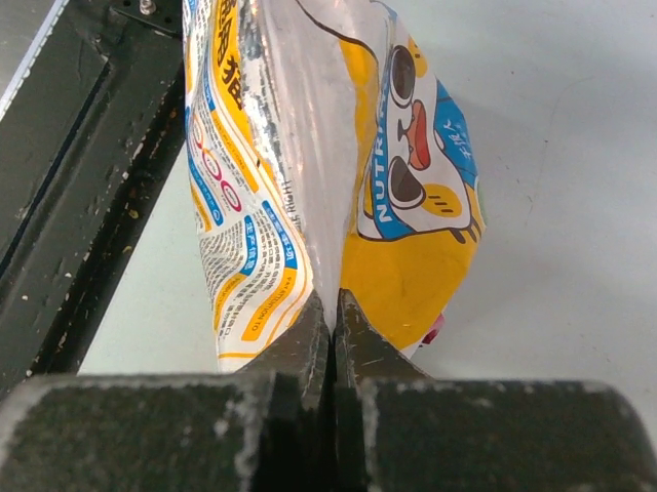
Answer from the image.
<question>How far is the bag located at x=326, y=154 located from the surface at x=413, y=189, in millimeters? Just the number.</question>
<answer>75</answer>
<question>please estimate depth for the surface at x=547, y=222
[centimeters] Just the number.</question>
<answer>40</answer>
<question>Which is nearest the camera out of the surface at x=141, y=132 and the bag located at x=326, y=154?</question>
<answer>bag located at x=326, y=154</answer>
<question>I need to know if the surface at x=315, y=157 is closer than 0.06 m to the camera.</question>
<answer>no</answer>
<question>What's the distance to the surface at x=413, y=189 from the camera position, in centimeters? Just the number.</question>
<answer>19</answer>
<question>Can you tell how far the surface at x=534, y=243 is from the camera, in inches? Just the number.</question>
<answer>15</answer>
